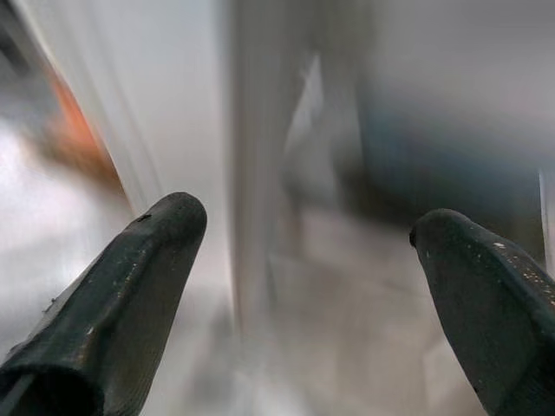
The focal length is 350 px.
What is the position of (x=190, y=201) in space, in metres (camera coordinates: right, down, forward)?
(-0.024, -0.001, 0.097)

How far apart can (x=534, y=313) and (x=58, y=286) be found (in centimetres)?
87.7

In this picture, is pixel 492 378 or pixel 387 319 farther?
pixel 387 319

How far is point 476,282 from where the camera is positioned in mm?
74

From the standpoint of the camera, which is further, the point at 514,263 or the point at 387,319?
the point at 387,319

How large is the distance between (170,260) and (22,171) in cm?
101.7

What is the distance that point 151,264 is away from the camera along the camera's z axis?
0.071 metres

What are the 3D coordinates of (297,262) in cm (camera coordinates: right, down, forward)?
(4.8, 14.1, 84.9)

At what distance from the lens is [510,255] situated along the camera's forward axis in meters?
0.070

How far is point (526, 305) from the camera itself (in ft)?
0.220

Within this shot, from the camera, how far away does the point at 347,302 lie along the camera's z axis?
2.758 ft

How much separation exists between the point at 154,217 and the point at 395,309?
86.6 centimetres

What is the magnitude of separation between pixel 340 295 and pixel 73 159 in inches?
29.95

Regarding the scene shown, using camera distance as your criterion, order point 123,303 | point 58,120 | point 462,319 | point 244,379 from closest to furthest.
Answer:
1. point 123,303
2. point 462,319
3. point 244,379
4. point 58,120

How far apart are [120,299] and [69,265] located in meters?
0.846

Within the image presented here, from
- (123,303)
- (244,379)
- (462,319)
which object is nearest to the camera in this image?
(123,303)

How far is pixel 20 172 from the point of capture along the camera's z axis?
87.9cm

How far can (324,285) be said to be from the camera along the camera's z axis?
85.6 cm

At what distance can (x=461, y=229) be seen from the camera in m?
0.078

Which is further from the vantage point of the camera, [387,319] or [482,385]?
[387,319]

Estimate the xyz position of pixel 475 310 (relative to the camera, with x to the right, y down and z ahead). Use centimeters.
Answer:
(4.4, 2.4, 7.8)

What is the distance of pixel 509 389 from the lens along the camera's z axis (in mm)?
71
